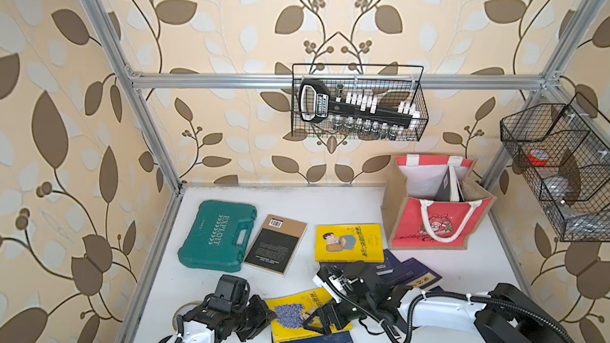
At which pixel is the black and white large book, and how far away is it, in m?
(451, 190), 0.923 m
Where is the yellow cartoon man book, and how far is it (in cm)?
(334, 243), 102.4 cm
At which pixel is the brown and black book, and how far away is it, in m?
(273, 251), 1.023 m
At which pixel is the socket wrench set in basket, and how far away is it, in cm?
(352, 115), 87.2 cm
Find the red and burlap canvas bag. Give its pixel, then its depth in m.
(434, 202), 0.866 m
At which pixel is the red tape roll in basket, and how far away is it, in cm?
(538, 158), 81.3 cm
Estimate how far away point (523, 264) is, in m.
1.055
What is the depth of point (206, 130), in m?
1.077
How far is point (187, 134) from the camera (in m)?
1.092
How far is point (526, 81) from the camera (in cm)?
91.5
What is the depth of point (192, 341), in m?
0.554
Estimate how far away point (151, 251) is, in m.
1.102
